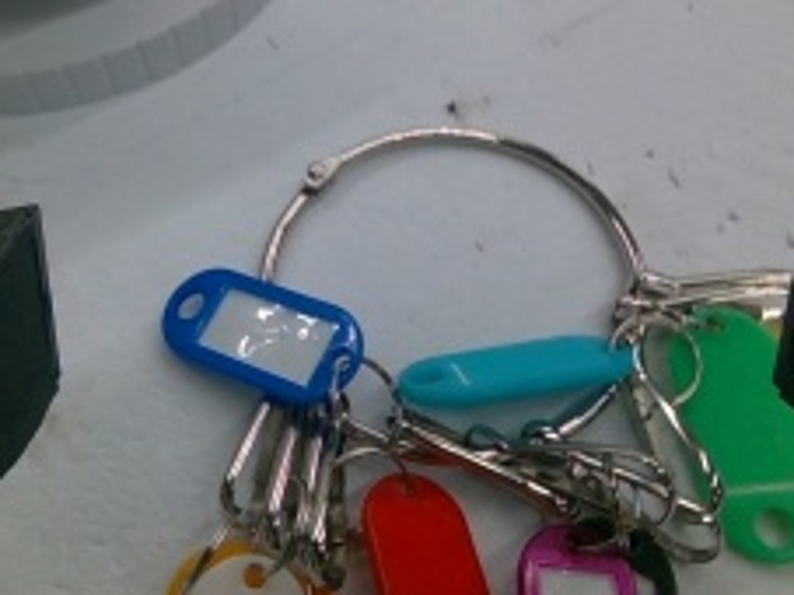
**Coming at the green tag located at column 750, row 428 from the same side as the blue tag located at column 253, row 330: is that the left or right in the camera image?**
left

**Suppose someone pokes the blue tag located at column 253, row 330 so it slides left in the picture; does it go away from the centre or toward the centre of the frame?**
away from the centre

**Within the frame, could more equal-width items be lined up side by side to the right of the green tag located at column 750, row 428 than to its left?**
no

